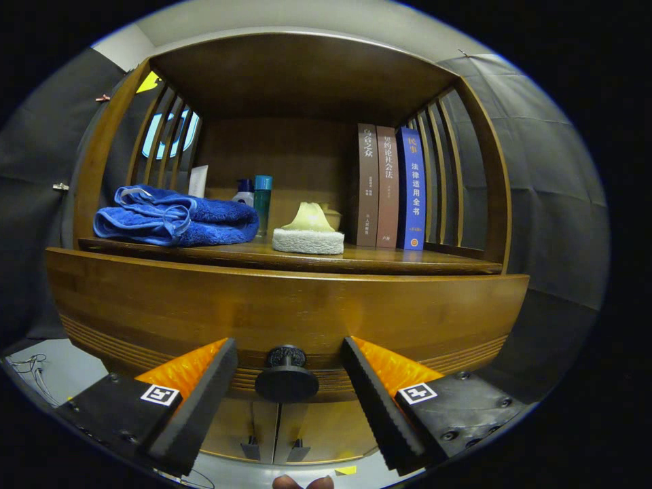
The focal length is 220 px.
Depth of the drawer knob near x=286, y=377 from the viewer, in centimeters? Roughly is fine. Depth: 10 centimeters.
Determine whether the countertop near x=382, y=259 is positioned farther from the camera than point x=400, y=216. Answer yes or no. no
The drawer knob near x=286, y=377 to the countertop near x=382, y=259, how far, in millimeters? They're about 145 millimeters apart.
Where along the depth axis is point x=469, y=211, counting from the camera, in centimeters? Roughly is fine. About 77 centimeters from the camera.
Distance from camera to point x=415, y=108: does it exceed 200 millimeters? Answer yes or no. yes
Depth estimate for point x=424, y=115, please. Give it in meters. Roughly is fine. 0.41 meters.
